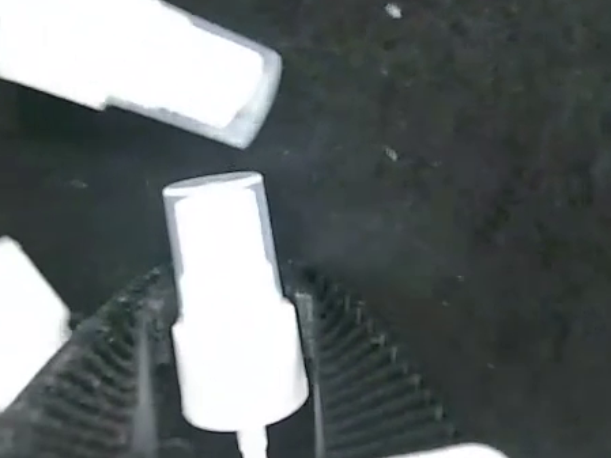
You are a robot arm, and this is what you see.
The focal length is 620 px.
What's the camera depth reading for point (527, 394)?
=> The depth at point (527, 394) is 5.9 inches.
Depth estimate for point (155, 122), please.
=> The camera is separated from point (155, 122) by 4.6 inches.
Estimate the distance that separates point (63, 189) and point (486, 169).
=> Measured in 3D, the distance from point (63, 189) to point (486, 169) is 3.5 inches.
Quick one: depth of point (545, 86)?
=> In camera coordinates, point (545, 86) has a depth of 5.3 inches.
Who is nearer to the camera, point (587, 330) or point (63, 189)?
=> Between point (587, 330) and point (63, 189), the one closer to the camera is point (63, 189).
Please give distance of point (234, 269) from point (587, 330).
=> The direct distance between point (234, 269) and point (587, 330) works out to 3.7 inches.
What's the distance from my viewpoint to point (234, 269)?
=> Measured from the camera, point (234, 269) is 3.9 inches away.
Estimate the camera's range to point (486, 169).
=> Along the camera's viewing axis, point (486, 169) is 5.3 inches out.
